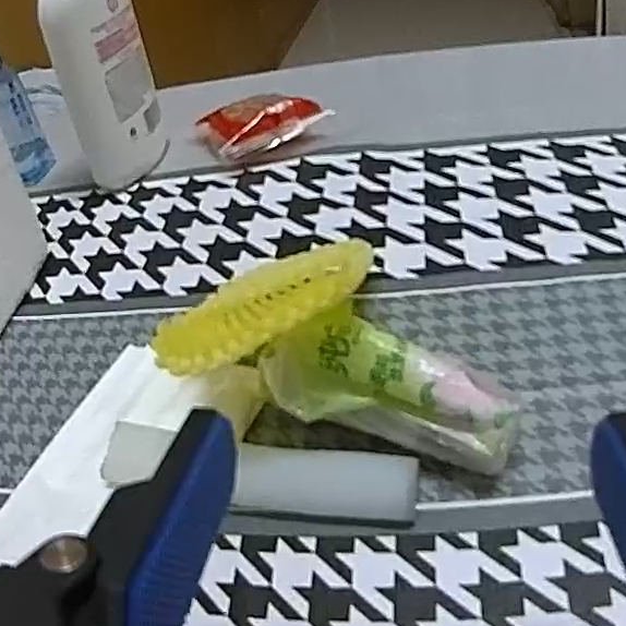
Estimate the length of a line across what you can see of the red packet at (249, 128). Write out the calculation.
Physical size ≈ 7.2 cm
Endpoints: (208, 149), (310, 98)
Size in the image = sqrt((310 - 208)^2 + (149 - 98)^2) = 114 px
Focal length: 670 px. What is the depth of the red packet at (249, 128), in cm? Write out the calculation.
Distance from the camera = focal length * physical size / size in the image = 670 * 7.2 / 114 = 42.3 cm
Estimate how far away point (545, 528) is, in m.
0.18
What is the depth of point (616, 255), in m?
0.28
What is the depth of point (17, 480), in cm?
21.5
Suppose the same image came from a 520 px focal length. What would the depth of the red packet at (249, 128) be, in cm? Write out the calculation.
Distance from the camera = focal length * physical size / size in the image = 520 * 7.2 / 114 = 32.8 cm
